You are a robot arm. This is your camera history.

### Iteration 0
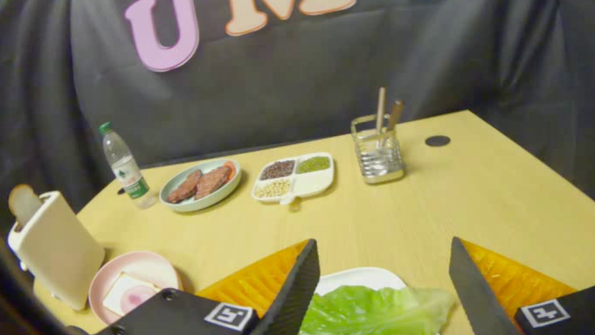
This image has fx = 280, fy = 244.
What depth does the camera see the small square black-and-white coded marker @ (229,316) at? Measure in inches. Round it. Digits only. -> 3

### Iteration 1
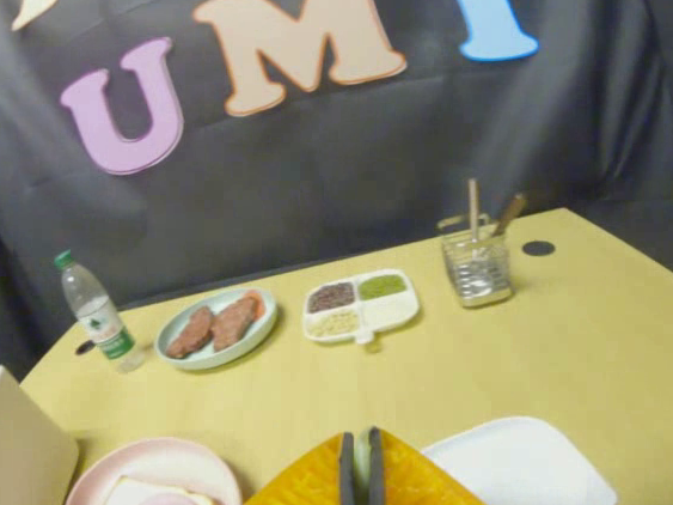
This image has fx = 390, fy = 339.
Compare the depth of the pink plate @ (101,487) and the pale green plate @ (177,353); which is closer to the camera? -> pink plate
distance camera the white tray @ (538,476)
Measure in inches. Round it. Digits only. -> 9
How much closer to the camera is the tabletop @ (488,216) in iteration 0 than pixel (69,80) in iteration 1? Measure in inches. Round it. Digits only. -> 15
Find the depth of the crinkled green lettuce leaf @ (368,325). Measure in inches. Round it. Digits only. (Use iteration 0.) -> 9
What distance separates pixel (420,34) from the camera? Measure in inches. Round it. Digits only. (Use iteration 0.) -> 25
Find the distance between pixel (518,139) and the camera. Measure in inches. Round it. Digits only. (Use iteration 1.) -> 29
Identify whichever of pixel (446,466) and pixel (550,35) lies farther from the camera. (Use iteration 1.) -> pixel (550,35)
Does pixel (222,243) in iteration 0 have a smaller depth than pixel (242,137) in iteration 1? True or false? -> true
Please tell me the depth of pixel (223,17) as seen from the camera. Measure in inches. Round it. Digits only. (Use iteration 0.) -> 28
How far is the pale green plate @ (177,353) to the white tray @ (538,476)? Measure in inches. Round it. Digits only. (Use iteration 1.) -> 20
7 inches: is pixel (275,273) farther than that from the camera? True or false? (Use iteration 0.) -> false
